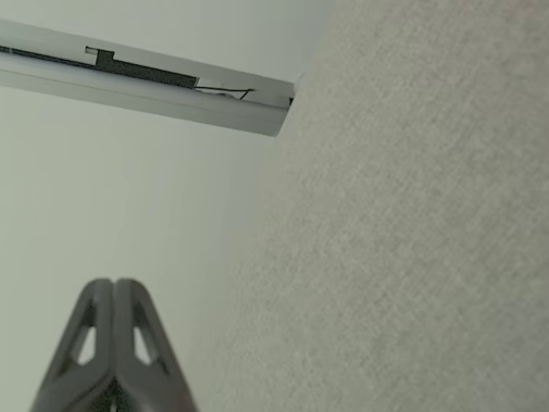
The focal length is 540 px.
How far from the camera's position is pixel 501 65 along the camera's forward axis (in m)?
0.208

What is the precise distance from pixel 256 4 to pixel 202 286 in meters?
0.398

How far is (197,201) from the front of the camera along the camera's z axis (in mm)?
752

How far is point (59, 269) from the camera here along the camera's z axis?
75.2 cm

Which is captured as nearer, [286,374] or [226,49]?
[286,374]

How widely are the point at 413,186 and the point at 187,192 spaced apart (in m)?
0.538

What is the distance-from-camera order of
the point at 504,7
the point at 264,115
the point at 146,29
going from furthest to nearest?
the point at 264,115 > the point at 146,29 > the point at 504,7

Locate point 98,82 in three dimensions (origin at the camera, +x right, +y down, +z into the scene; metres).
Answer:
(-0.213, -0.156, 0.645)

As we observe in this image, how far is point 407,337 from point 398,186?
0.064 m

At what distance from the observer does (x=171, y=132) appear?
0.697m

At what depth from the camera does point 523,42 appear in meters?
0.201

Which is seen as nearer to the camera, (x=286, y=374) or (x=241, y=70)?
(x=286, y=374)

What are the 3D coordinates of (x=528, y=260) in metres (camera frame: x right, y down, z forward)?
(0.072, 0.016, 0.178)

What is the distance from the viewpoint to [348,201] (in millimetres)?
277

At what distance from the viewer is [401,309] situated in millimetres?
221

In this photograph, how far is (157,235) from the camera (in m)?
0.763

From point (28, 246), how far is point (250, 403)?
1.729ft

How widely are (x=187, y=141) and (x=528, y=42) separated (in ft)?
1.786

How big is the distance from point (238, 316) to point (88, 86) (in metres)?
0.402

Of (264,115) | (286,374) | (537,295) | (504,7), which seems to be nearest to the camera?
(537,295)

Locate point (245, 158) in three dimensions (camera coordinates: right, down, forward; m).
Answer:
(-0.040, -0.065, 0.739)

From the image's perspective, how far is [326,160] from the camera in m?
0.313
